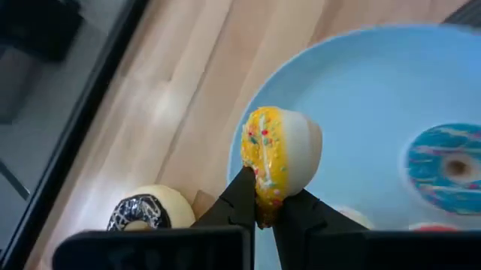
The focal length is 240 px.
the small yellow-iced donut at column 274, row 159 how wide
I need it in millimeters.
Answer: 25mm
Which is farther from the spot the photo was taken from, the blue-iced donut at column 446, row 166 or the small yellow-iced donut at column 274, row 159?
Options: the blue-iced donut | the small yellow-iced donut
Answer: the blue-iced donut
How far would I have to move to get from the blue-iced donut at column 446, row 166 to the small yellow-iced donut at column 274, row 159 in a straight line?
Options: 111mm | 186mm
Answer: 111mm
